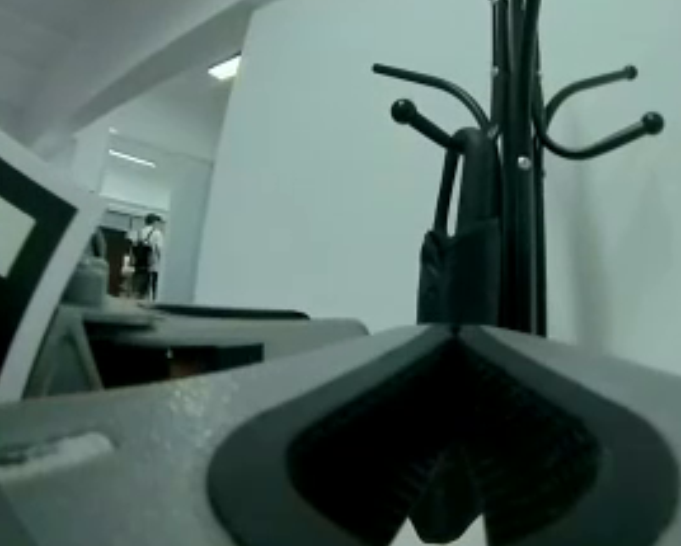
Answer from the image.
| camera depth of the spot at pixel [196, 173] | 4975 mm |
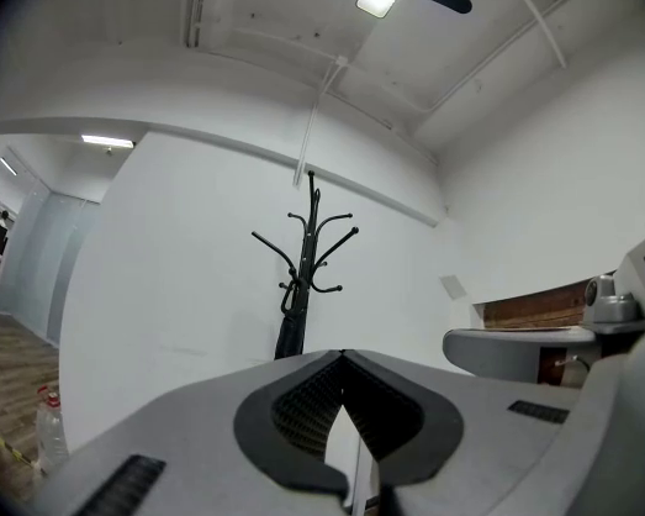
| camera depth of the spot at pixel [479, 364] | 89 mm |
